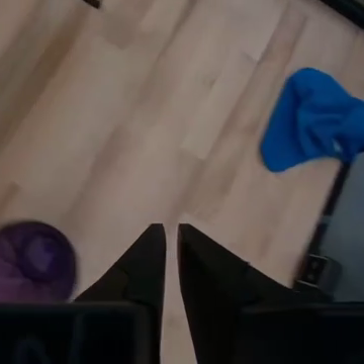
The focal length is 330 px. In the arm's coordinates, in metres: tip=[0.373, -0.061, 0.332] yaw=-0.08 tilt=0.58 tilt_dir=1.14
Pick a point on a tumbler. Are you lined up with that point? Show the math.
Tumbler: pixel (21, 260)
Going straight down, the gripper lands at: (94, 247)
Offset right in the picture ≈ -0.091 m
Offset up in the picture ≈ -0.016 m
Picture right, in the arm's axes = (cos(yaw), sin(yaw)) = (cos(-0.08), sin(-0.08)) = (0.997, -0.080)
Picture up, in the arm's axes = (-sin(yaw), cos(yaw)) = (0.080, 0.997)
Move = offset right * picture right + offset up * picture up = -0.091 * (0.997, -0.080) + (-0.016) * (0.080, 0.997) = (-0.092, -0.009) m
Target = tip + move = (0.373, -0.061) + (-0.092, -0.009) = (0.281, -0.070) m
Distance to move = sqrt((-0.092)^2 + (-0.009)^2) = 0.092 m
Lined up (within 0.02 m)? 0.092 >= 0.02, so no
